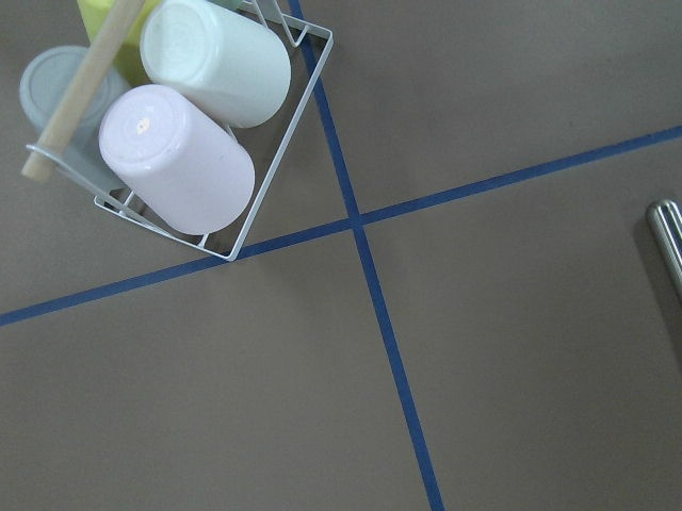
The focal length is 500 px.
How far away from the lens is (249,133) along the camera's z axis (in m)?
0.449

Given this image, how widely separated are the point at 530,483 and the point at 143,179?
1.162 ft

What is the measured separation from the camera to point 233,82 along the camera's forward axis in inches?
12.20

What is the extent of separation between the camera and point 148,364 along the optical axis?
0.415m

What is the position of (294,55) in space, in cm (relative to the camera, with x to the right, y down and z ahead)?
(-4.4, -18.9, 46.1)

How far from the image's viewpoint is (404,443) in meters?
0.394

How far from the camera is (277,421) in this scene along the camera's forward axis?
401 mm

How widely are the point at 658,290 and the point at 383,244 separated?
8.98 inches

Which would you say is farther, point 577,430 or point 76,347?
point 76,347

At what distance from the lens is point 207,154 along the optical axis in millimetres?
295

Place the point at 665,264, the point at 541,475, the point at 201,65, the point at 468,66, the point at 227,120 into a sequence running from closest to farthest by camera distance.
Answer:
the point at 201,65, the point at 227,120, the point at 541,475, the point at 665,264, the point at 468,66

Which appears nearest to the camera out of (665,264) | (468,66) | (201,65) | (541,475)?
(201,65)

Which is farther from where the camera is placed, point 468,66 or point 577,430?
point 468,66

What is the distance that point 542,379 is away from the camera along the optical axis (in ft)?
1.303

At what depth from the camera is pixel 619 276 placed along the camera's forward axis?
40.9cm

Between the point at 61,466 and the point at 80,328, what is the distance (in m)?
0.113

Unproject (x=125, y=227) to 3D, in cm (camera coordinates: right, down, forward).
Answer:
(-19.1, -2.8, 43.9)

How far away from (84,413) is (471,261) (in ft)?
1.137

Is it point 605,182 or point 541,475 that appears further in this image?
point 605,182

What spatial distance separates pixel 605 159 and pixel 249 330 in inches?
13.36

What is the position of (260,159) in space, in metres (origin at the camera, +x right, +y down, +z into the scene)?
(-0.073, -0.089, 0.444)

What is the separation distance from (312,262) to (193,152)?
16.7 cm

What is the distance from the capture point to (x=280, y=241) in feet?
1.411
